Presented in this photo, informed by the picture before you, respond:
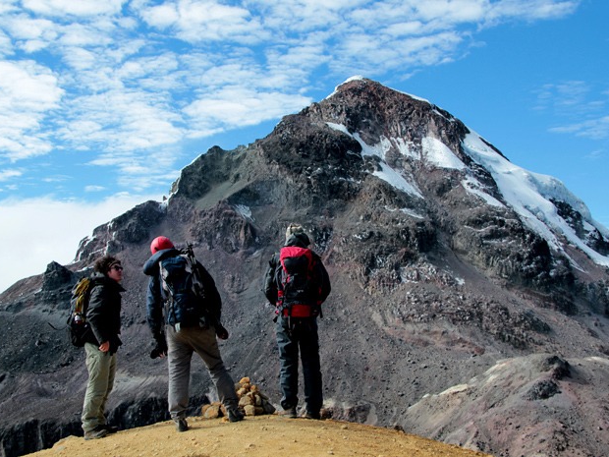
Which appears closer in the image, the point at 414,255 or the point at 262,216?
the point at 414,255

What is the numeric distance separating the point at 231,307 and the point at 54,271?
11082 millimetres

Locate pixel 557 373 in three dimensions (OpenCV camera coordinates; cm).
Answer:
(728, 418, 1818)

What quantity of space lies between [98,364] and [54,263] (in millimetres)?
30071

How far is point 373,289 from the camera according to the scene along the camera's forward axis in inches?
1278

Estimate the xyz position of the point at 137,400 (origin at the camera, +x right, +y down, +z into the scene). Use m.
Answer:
(-7.09, 7.27, 26.60)

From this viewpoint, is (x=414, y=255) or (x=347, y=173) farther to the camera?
(x=347, y=173)

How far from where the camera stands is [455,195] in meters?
38.8

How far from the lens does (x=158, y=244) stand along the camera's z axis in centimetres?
849

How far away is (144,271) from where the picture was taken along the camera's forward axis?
320 inches

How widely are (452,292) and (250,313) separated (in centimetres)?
1015

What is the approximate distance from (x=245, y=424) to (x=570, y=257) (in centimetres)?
3580

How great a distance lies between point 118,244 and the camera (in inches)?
1548

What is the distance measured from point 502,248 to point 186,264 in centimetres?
2987

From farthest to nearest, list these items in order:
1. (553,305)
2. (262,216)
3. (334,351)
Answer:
(262,216), (553,305), (334,351)

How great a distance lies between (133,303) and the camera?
3412 centimetres

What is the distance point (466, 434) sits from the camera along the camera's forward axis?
1730 centimetres

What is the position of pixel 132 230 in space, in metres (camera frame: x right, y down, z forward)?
(-10.91, 0.12, 39.76)

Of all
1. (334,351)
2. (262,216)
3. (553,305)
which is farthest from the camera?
(262,216)

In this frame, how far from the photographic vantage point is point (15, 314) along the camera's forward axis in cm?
3400

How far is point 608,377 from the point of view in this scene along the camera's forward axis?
62.2 feet

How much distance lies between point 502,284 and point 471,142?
16.3 meters

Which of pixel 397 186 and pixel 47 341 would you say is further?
pixel 397 186
